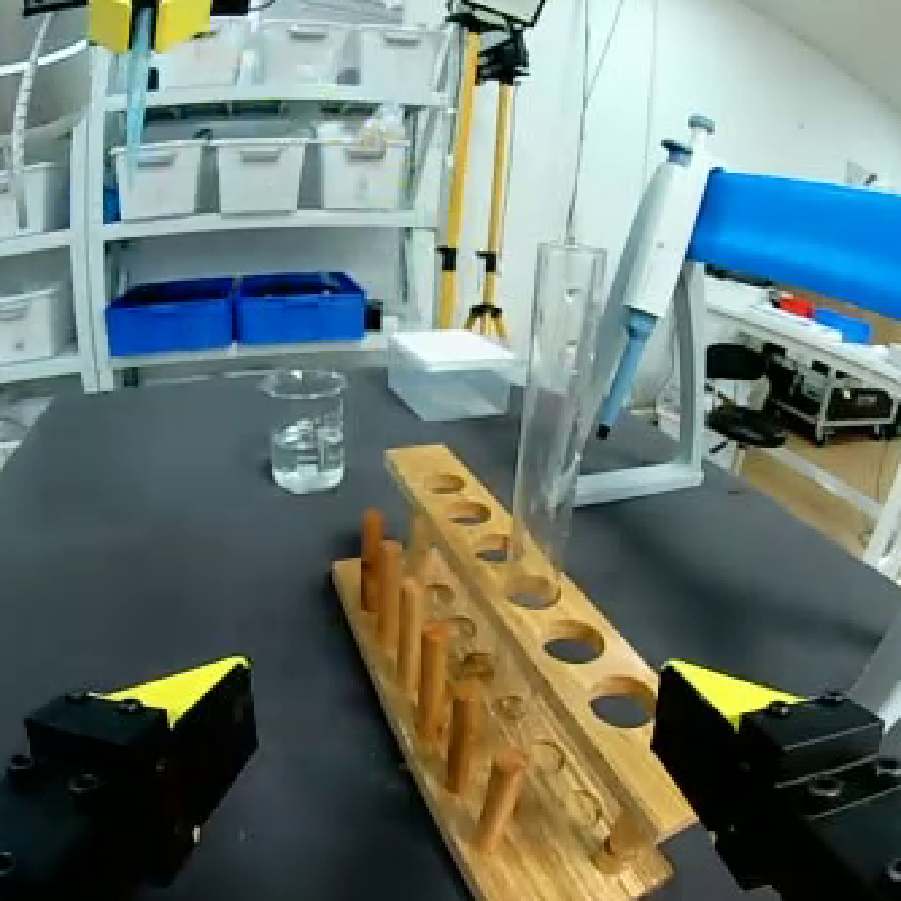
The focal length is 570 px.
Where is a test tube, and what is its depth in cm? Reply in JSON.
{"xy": [570, 271], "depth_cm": 15.4}
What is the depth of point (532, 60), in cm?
208.4
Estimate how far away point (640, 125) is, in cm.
241.7
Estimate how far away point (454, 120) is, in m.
1.552
